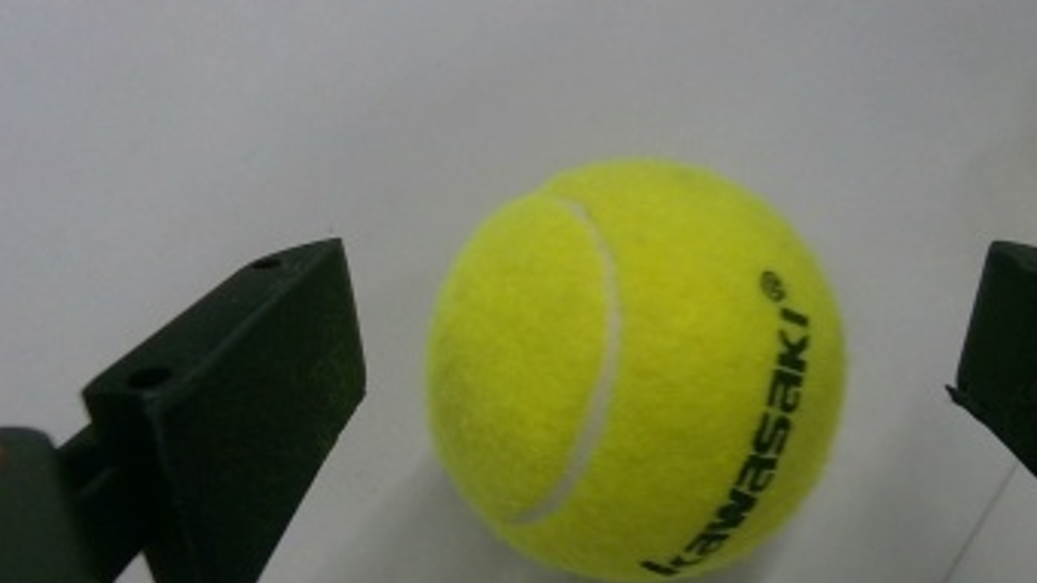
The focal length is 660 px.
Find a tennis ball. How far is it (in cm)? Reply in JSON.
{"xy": [635, 358], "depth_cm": 7.8}
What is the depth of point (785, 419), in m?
0.08
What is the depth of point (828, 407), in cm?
9.2
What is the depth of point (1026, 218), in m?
0.17
